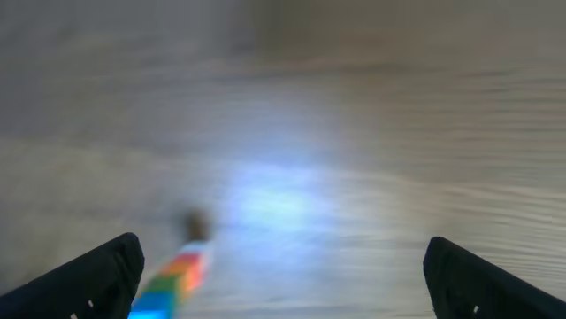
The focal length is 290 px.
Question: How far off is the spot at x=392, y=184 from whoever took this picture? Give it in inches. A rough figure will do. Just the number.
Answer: 12

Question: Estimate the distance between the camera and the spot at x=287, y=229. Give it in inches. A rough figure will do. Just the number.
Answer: 13

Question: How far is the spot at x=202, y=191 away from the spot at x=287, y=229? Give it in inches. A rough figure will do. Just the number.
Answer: 4

